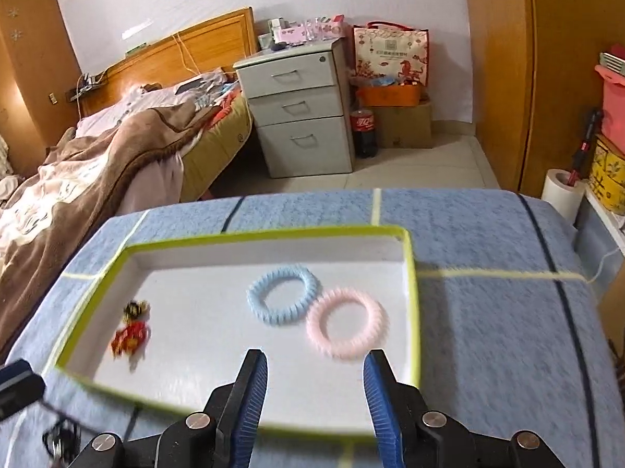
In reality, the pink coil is 5.1 cm wide.
